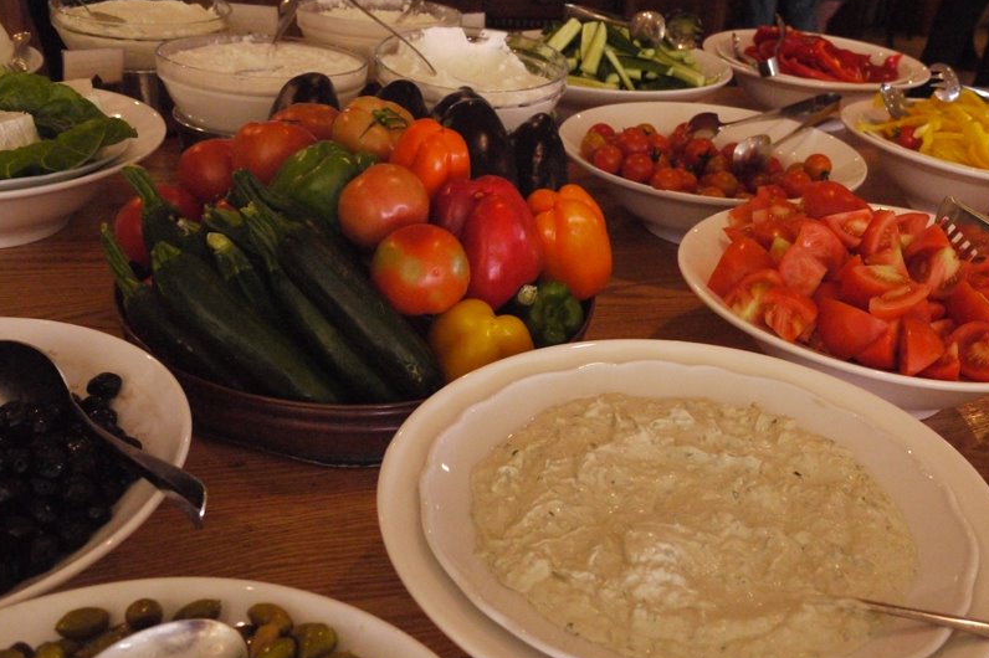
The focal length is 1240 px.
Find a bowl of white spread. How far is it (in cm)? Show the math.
Location: (247, 76)
Edges: (163, 81), (367, 66)
Apparent size = sqrt((367 - 163)^2 + (81 - 66)^2) = 205 px
Actual size: about 20.8 cm
Distance = focal length * actual size / apparent size = 1240 * 20.8 / 205 = 125.8 cm
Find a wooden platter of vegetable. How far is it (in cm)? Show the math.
Location: (354, 263)
Edges: (123, 319), (600, 211)
Apparent size = sqrt((600 - 123)^2 + (319 - 211)^2) = 489 px
Actual size: about 35.8 cm
Distance = focal length * actual size / apparent size = 1240 * 35.8 / 489 = 90.8 cm
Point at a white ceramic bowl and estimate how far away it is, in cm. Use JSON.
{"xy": [869, 378], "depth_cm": 93.2}
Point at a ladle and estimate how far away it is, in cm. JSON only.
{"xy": [52, 389], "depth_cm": 83.1}
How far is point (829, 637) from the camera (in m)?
0.700
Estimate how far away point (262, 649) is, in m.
0.675
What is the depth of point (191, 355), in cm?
86.6
